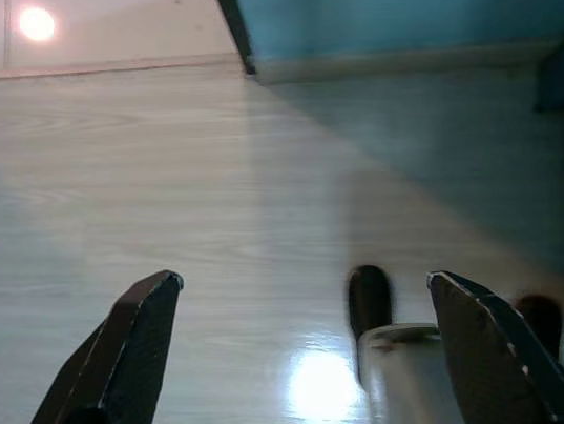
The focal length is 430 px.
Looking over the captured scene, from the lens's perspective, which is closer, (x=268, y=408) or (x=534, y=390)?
(x=534, y=390)

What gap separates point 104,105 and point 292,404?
56.6cm

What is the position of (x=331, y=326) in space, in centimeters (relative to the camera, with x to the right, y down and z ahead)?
(7.5, 17.4, 64.8)

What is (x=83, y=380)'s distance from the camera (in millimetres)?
68

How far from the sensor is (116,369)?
0.070 m

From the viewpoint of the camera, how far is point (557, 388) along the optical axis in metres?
0.067

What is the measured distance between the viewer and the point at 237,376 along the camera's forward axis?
658mm

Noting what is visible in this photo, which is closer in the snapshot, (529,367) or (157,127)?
(529,367)

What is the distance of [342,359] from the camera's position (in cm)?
64.5

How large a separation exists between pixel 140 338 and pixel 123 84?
704 millimetres

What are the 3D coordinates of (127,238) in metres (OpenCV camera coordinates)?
(-0.250, 0.043, 0.688)

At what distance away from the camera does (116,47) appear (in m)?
0.711

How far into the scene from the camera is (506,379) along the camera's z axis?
74mm

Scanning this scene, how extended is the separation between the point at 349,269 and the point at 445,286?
555mm

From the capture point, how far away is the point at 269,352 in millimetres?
655

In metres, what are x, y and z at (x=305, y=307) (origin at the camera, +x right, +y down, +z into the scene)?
(0.035, 0.146, 0.653)

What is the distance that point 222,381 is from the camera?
66.0 cm

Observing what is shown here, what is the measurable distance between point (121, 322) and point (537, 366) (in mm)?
73

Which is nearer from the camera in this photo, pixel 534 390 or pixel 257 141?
pixel 534 390

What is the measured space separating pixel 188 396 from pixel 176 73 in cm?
51.3

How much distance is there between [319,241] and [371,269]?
0.287 ft
